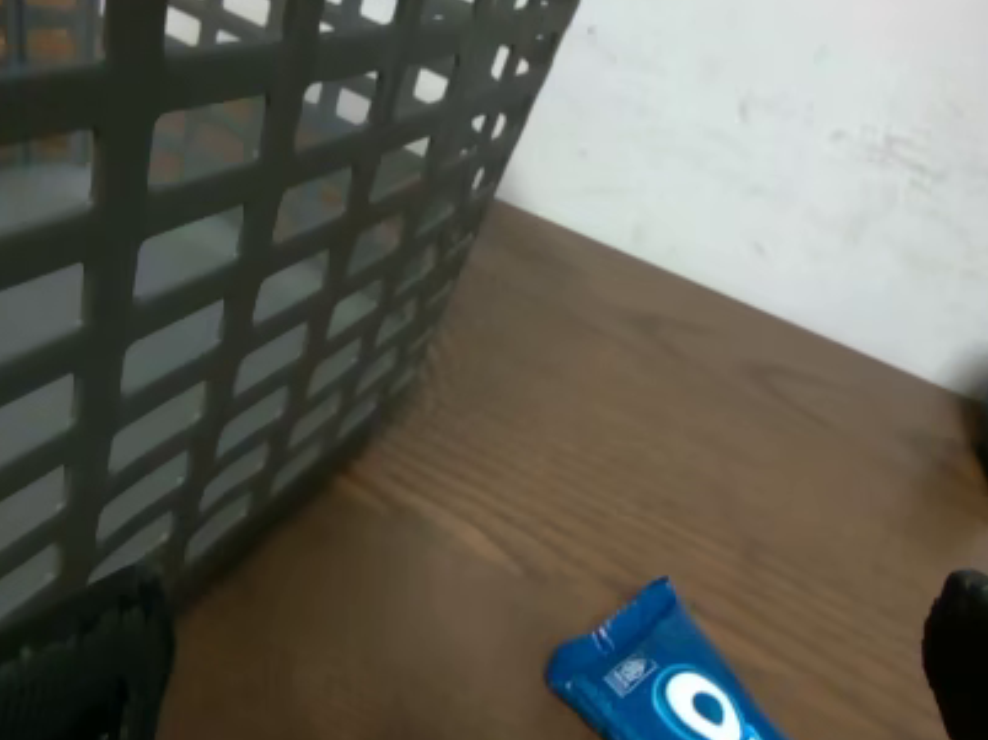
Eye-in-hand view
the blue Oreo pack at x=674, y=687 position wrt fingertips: right 45 millimetres, down 156 millimetres and forward 120 millimetres
